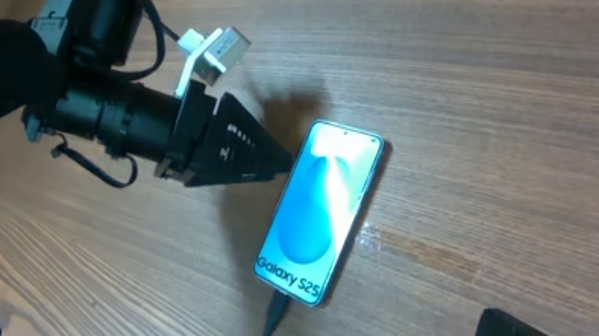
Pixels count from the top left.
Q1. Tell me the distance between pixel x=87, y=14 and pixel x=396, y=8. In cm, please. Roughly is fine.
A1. 26 centimeters

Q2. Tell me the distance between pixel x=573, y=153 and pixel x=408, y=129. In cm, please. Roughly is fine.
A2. 11 centimeters

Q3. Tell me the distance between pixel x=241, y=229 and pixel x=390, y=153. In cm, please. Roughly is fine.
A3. 15 centimeters

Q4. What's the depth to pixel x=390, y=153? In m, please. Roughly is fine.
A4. 0.41 meters

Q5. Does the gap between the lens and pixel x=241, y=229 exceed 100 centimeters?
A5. no

